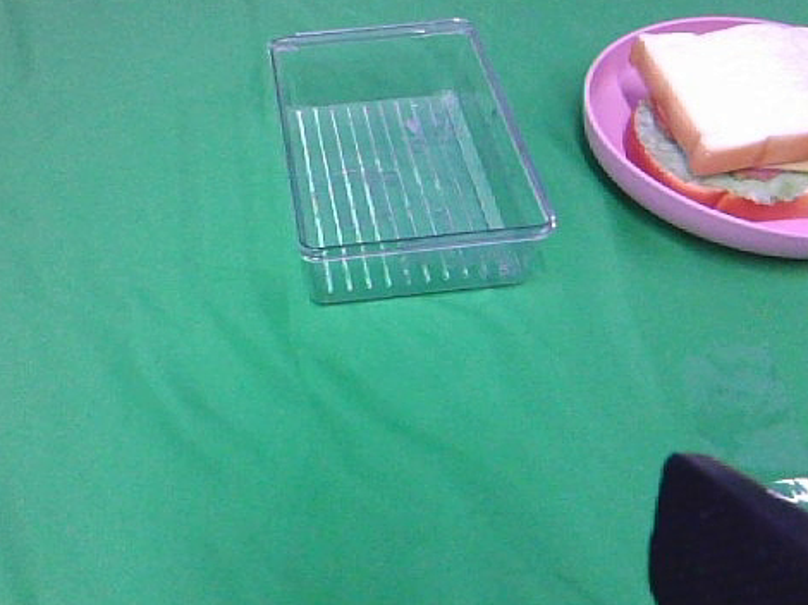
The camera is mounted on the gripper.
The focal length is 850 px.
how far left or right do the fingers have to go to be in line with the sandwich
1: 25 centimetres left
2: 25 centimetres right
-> 2
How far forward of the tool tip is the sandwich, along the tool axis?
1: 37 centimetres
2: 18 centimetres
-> 1
